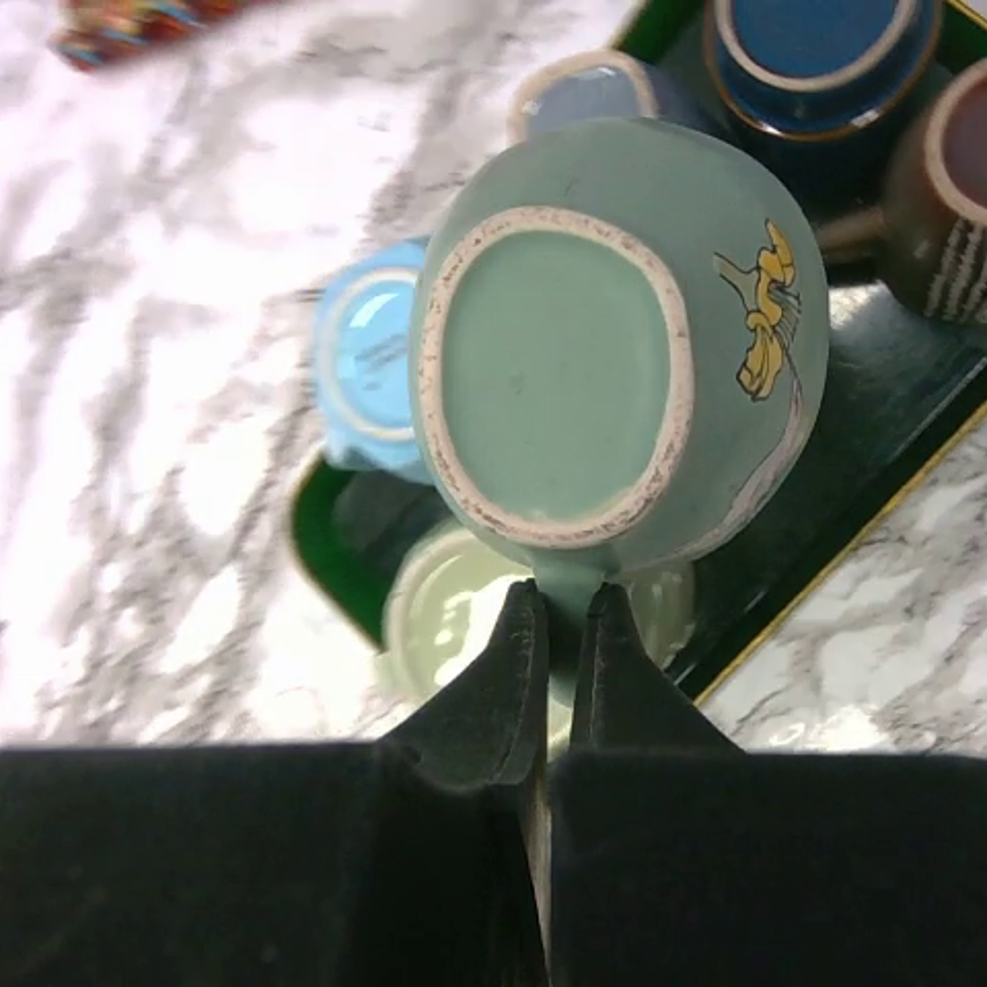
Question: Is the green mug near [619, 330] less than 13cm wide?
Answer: yes

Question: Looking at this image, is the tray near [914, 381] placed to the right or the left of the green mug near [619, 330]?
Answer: right

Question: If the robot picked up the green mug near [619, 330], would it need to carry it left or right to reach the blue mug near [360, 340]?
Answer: left

